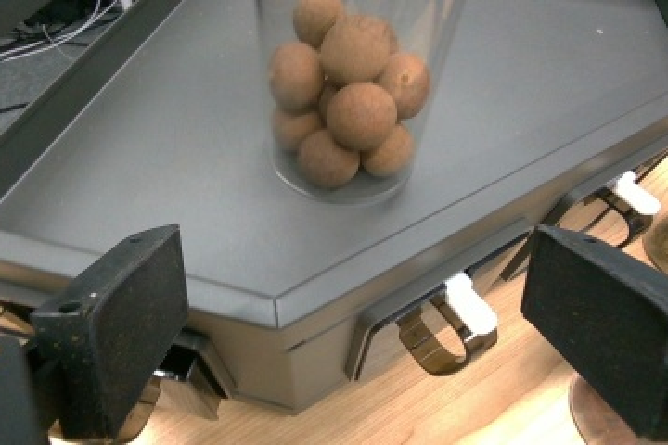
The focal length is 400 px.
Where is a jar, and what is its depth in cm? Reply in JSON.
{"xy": [353, 50], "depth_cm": 11.3}
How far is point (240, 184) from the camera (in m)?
0.164
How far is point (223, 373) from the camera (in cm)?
16.0
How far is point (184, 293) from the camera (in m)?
0.091
